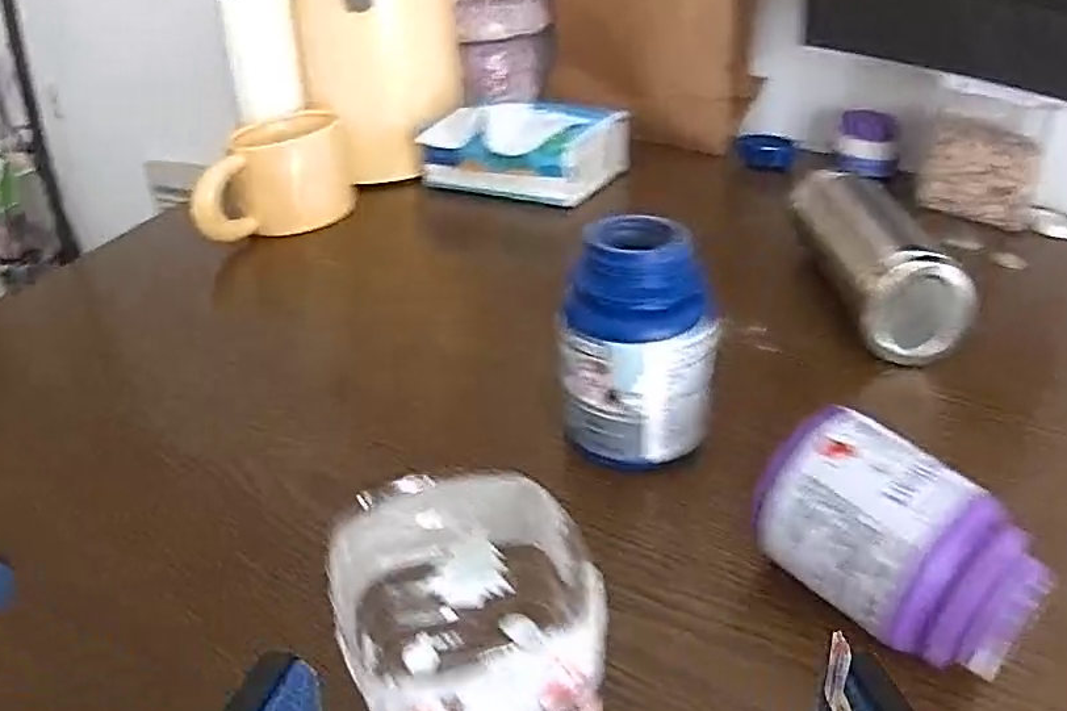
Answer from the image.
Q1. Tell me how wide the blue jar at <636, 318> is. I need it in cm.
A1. roughly 6.4 centimetres

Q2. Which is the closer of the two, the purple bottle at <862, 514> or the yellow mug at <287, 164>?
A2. the purple bottle

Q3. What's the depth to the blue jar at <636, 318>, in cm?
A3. roughly 30.9 centimetres

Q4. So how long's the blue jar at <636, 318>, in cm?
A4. roughly 10.6 centimetres

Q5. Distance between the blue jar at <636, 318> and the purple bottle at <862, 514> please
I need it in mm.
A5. roughly 116 millimetres

